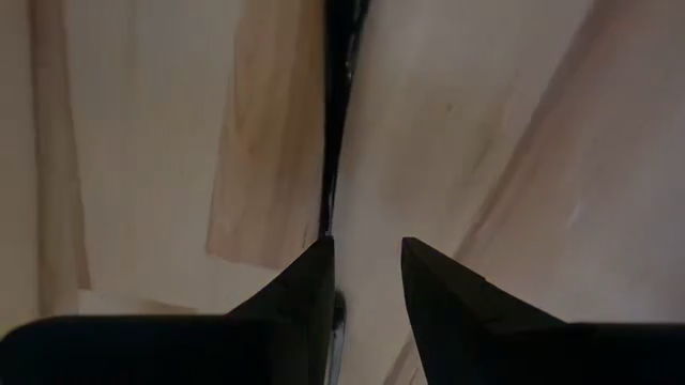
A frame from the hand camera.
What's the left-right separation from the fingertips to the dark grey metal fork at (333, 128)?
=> 1.4 centimetres left.
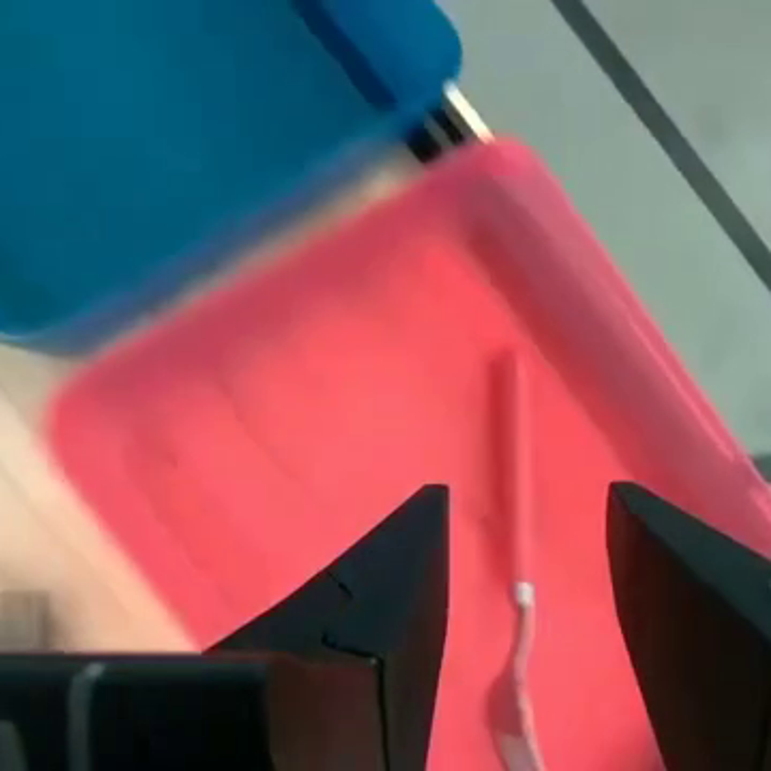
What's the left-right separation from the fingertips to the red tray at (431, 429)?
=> 2.7 centimetres left.
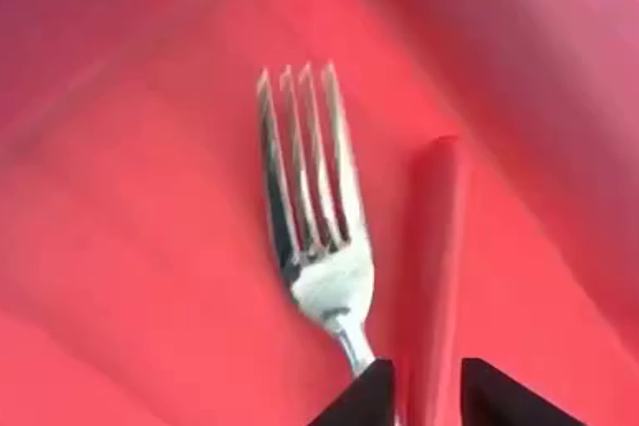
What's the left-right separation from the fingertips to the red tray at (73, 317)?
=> 8.6 centimetres left.
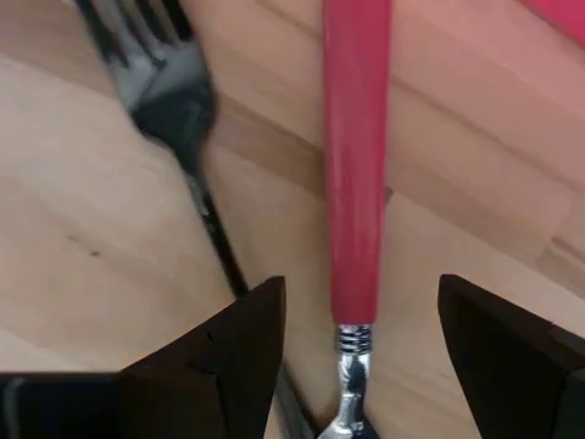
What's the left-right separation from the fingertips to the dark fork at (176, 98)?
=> 5.3 centimetres left.
